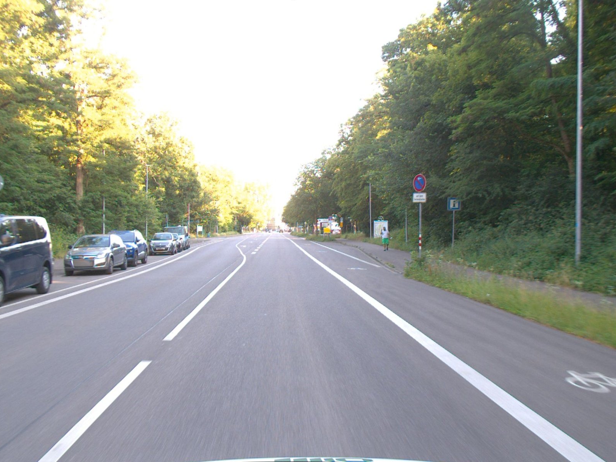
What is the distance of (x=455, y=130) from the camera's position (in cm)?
2924

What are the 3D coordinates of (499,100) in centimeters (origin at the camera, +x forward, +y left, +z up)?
(2821, -864, 560)

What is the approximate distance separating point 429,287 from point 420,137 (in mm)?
18000

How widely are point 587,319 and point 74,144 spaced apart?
43007 millimetres

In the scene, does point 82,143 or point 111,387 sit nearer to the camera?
point 111,387

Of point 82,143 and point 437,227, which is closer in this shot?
point 437,227

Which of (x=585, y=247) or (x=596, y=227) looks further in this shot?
(x=596, y=227)

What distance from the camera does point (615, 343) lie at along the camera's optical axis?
29.6 feet

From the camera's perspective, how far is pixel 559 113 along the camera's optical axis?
77.1ft

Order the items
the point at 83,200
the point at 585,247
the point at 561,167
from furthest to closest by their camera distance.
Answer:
1. the point at 83,200
2. the point at 561,167
3. the point at 585,247

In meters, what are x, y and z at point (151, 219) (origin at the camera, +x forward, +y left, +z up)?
(73.04, 18.56, 1.28)

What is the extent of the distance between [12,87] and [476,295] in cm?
2179

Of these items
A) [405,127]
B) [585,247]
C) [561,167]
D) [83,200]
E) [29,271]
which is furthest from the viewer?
[83,200]

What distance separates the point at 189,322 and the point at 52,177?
35.4 metres

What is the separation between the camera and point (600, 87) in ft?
73.2

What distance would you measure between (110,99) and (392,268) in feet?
89.9

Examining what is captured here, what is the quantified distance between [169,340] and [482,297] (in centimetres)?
836

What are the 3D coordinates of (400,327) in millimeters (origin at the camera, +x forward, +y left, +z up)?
(10167, -1512, -1500)

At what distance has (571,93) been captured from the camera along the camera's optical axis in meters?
22.2

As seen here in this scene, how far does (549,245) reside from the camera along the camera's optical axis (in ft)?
68.3

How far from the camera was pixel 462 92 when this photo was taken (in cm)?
3253

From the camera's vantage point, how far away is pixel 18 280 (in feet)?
45.9

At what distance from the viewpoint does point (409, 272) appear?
73.4ft
